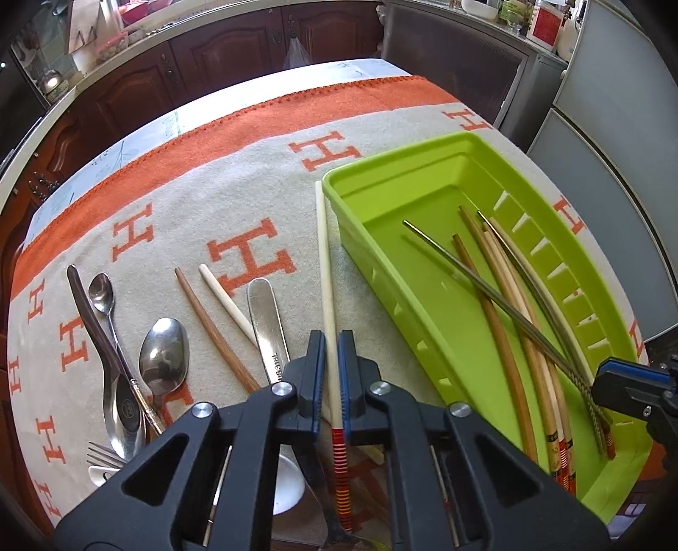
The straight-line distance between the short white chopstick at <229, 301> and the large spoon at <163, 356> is 5.1 cm.
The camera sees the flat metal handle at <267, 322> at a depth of 13.3 cm.
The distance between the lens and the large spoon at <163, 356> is 11.5 cm.
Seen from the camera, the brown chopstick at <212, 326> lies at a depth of 13.1 cm.
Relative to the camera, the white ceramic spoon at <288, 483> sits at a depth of 9.0 cm.
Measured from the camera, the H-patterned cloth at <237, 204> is 17.3 cm away.
